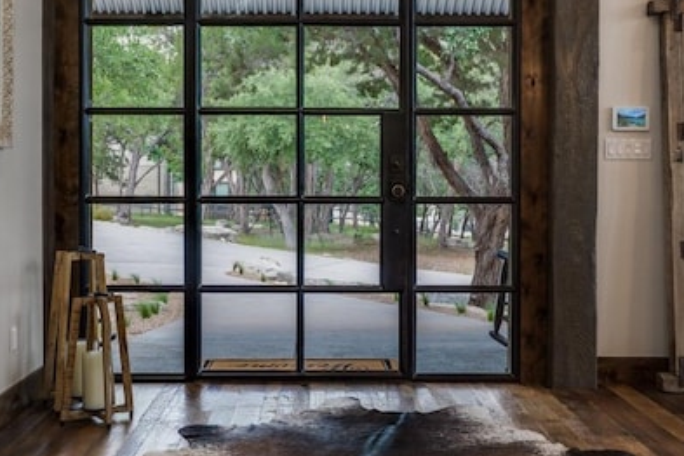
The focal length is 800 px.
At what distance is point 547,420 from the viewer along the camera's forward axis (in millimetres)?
3508

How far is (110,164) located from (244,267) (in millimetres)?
864

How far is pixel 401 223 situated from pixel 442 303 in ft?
1.53

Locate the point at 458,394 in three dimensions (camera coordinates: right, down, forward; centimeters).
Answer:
(56, 80, 392)

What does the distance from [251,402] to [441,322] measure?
3.51ft

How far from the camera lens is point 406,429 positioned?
3349 mm

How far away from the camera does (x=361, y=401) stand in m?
3.76

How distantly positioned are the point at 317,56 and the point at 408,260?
1136 millimetres

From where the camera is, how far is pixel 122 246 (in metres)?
4.08

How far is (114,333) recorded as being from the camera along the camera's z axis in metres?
4.14

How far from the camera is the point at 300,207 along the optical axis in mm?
4070

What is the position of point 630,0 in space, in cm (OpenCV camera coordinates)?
(146, -115, 398)

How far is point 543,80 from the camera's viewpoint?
4011 millimetres

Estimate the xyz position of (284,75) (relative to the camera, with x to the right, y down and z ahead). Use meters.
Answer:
(-0.29, -0.78, 4.03)

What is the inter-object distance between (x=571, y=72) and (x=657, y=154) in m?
0.61

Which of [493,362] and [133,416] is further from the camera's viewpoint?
[493,362]

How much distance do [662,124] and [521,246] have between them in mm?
926

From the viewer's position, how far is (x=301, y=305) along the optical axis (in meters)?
4.12

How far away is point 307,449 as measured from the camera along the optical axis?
10.1 feet

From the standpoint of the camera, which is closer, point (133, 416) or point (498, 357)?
point (133, 416)
